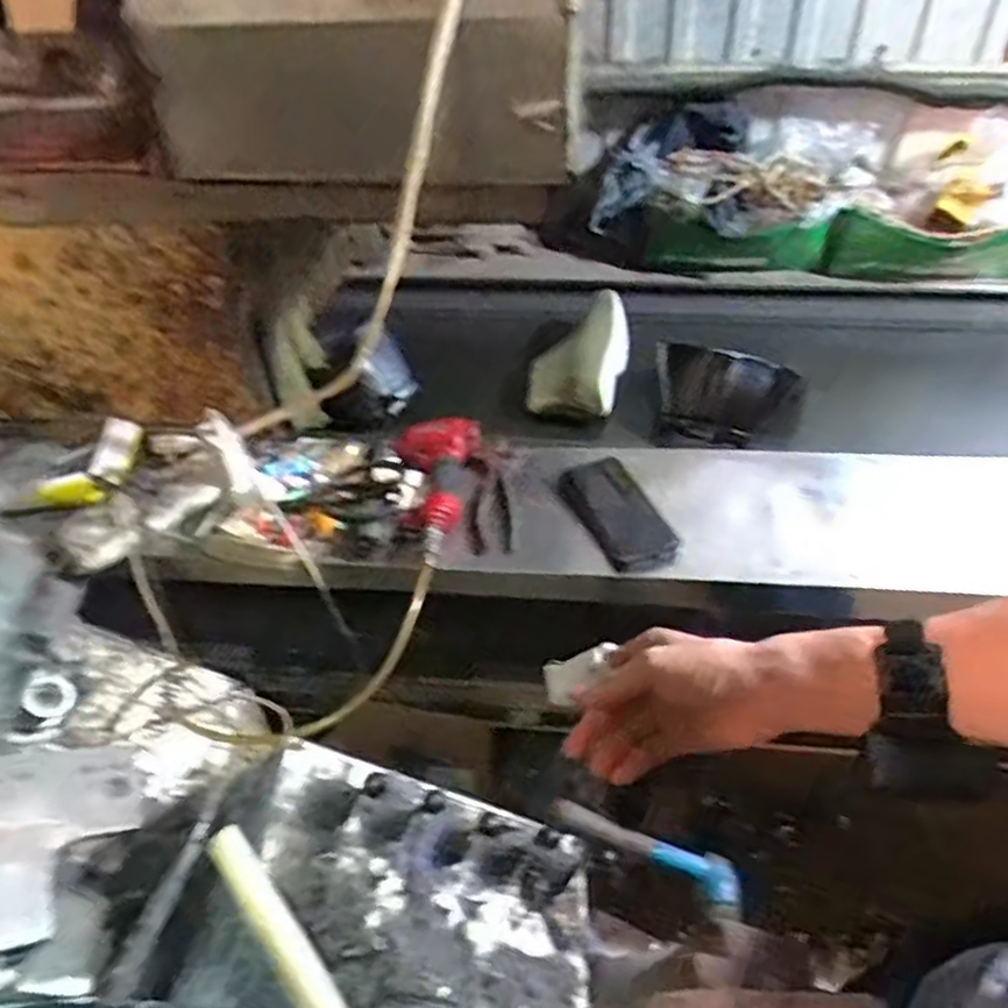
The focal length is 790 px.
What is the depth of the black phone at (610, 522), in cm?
96.5
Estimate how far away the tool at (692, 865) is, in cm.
47.8
